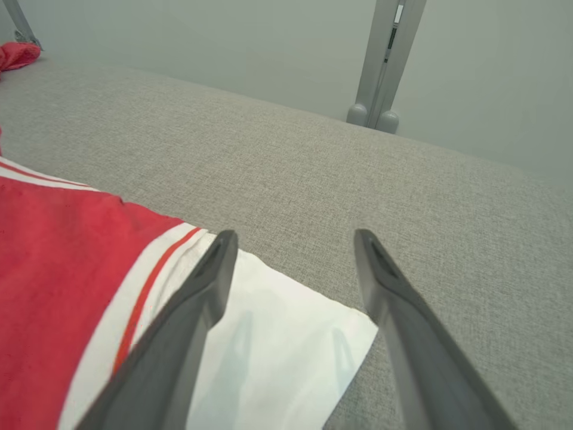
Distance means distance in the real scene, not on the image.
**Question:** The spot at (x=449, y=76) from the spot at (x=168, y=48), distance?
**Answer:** 58.6cm

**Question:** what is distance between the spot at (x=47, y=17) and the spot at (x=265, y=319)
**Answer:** 101.6cm

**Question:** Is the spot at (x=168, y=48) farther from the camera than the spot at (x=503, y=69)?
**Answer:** Yes

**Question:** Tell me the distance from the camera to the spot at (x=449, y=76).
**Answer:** 48.7cm

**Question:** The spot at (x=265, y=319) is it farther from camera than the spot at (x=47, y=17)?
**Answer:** No

